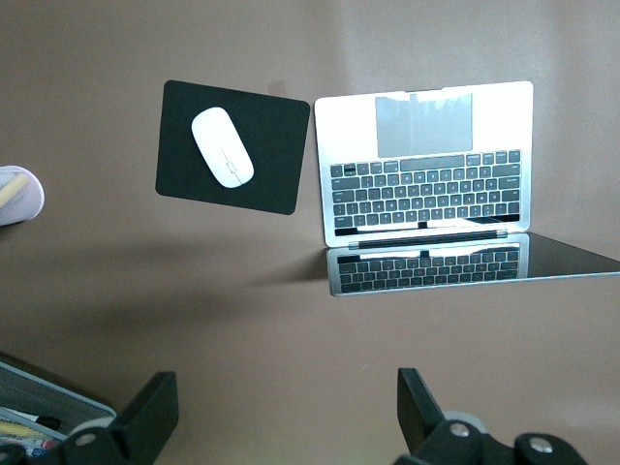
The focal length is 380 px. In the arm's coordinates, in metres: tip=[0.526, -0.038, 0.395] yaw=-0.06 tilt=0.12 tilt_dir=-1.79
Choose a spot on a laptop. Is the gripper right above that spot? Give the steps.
Laptop: at (424, 170)
Spot straight below the gripper: (310, 224)
Error right in the picture: about 0.164 m
Error up in the picture: about 0.076 m
Picture right, in the arm's axes = (cos(yaw), sin(yaw)) = (cos(-0.06), sin(-0.06)) = (0.998, -0.060)
Picture up, in the arm's axes = (-sin(yaw), cos(yaw)) = (0.060, 0.998)
Move = error right * picture right + error up * picture up = 0.164 * (0.998, -0.060) + 0.076 * (0.060, 0.998) = (0.168, 0.066) m
Target = tip + move = (0.526, -0.038) + (0.168, 0.066) = (0.694, 0.028) m
Distance to move = sqrt(0.168^2 + 0.066^2) = 0.180 m
Lined up (within 0.02 m)? 0.180 >= 0.02, so no
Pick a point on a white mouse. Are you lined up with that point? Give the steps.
White mouse: at (218, 140)
Spot straight below the gripper: (310, 224)
Error right in the picture: about -0.123 m
Error up in the picture: about 0.121 m
Picture right, in the arm's axes = (cos(yaw), sin(yaw)) = (cos(-0.06), sin(-0.06)) = (0.998, -0.060)
Picture up, in the arm's axes = (-sin(yaw), cos(yaw)) = (0.060, 0.998)
Move = error right * picture right + error up * picture up = -0.123 * (0.998, -0.060) + 0.121 * (0.060, 0.998) = (-0.115, 0.128) m
Target = tip + move = (0.526, -0.038) + (-0.115, 0.128) = (0.411, 0.090) m
Distance to move = sqrt((-0.115)^2 + 0.128^2) = 0.172 m
Lined up (within 0.02 m)? 0.172 >= 0.02, so no
